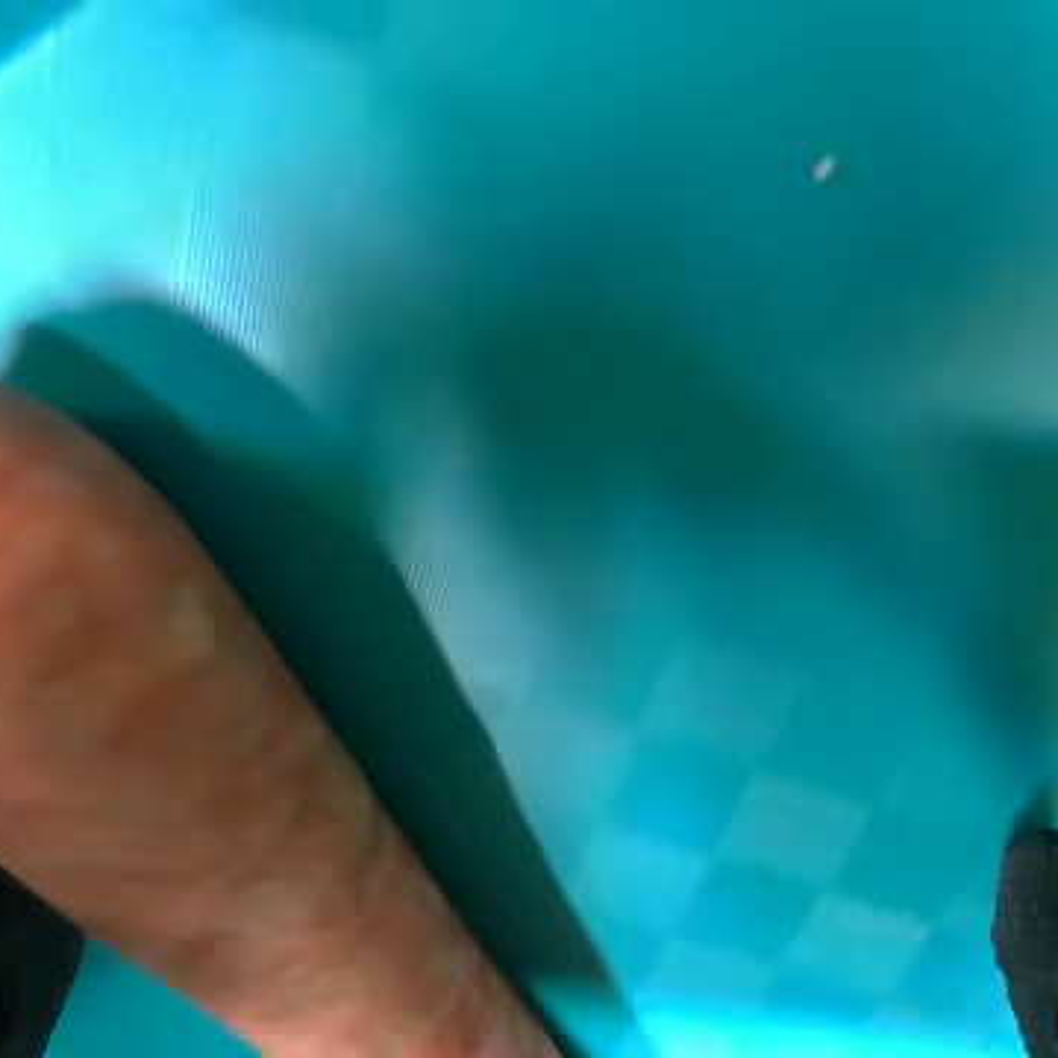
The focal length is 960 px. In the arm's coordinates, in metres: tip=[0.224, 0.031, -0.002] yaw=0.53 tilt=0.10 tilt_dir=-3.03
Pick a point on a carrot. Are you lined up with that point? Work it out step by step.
Carrot: at (104, 736)
Where the gripper would land: (543, 825)
Offset right in the picture ≈ -0.033 m
Offset up in the picture ≈ 0.024 m
Picture right, in the arm's axes = (cos(yaw), sin(yaw)) = (cos(0.53), sin(0.53)) = (0.863, 0.506)
Picture up, in the arm's axes = (-sin(yaw), cos(yaw)) = (-0.506, 0.863)
Move = offset right × picture right + offset up × picture up = -0.033 × (0.863, 0.506) + 0.024 × (-0.506, 0.863) = (-0.041, 0.004) m
Goal = tip + move = (0.224, 0.031) + (-0.041, 0.004) = (0.183, 0.035) m
Length of the move = √((-0.041)² + 0.004²) = 0.041 m
Lined up (within 0.02 m)? 0.041 ≥ 0.02, so no
